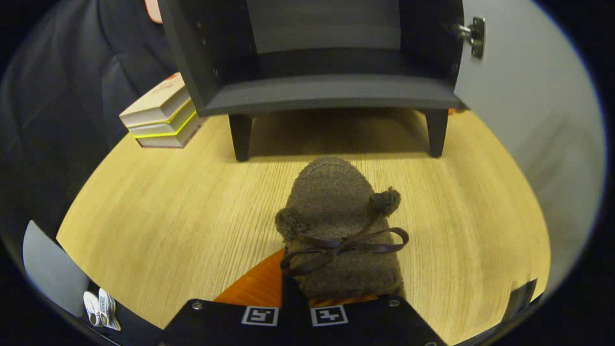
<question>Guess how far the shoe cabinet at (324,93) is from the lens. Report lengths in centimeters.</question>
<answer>Around 24.7 cm.</answer>
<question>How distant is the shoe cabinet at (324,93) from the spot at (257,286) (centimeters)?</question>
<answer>Roughly 24.1 cm.</answer>
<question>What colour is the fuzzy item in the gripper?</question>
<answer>Brown</answer>
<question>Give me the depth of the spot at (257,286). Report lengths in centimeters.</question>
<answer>Depth: 9.7 cm.</answer>
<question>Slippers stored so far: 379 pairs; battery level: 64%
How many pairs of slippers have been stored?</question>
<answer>379 pairs</answer>
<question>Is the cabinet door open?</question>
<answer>Yes, it's open</answer>
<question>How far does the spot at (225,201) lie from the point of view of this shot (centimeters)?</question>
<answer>About 28.8 cm from the camera.</answer>
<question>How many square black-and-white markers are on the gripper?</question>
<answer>Two</answer>
